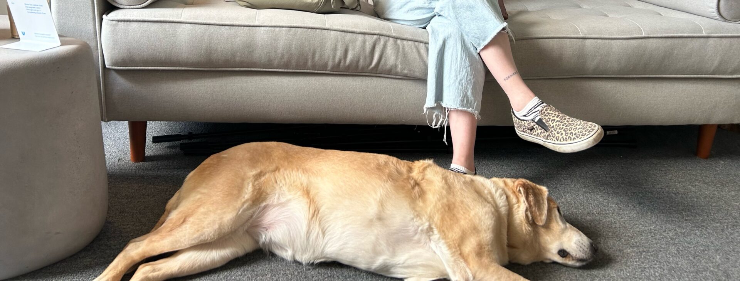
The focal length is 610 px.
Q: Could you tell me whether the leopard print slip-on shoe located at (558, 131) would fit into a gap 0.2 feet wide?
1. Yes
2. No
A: 2. No
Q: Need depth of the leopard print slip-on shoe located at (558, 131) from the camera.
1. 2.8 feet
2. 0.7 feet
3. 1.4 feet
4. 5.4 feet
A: 4. 5.4 feet
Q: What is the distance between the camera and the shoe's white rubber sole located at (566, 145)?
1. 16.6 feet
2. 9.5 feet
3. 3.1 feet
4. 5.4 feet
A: 4. 5.4 feet
